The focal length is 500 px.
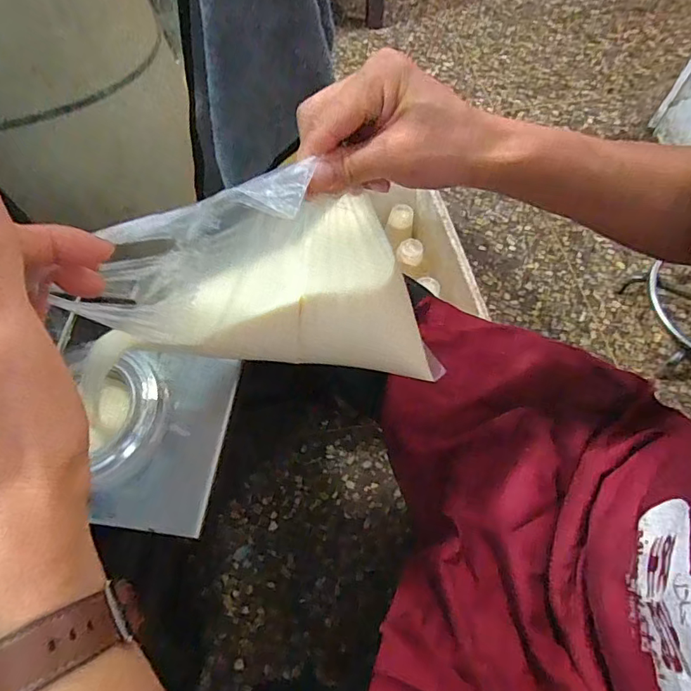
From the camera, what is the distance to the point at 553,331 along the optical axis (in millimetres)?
1081

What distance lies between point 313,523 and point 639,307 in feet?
2.779

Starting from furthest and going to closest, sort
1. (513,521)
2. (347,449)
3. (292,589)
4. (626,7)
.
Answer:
(626,7) → (347,449) → (292,589) → (513,521)

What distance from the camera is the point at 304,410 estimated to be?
98.7 centimetres

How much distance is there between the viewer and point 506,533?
0.434 m

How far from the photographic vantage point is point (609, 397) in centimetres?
52.0

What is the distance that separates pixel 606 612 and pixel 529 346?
258 mm

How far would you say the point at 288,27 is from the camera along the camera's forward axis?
0.355 metres

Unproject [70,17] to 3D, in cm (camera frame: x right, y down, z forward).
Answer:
(-26.1, -31.1, 47.1)

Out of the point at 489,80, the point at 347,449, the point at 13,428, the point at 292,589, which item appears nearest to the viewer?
the point at 13,428

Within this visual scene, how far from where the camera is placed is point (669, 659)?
0.990 feet

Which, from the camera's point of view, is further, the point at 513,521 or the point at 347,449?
the point at 347,449

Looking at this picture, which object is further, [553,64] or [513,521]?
[553,64]

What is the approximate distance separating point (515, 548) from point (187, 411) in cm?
30.8

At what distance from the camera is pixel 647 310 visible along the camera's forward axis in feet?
3.602

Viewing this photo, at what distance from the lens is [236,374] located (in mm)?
447

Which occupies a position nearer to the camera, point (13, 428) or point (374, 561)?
point (13, 428)

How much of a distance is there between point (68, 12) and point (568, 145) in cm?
46.9

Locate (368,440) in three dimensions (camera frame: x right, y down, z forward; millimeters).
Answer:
(45, 183, 960)

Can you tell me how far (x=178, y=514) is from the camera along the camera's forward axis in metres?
0.397

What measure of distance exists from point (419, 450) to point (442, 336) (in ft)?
0.392

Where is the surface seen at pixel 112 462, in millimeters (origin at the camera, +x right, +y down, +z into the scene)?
(-196, 98, 417)

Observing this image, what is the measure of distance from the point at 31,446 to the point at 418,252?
907 millimetres
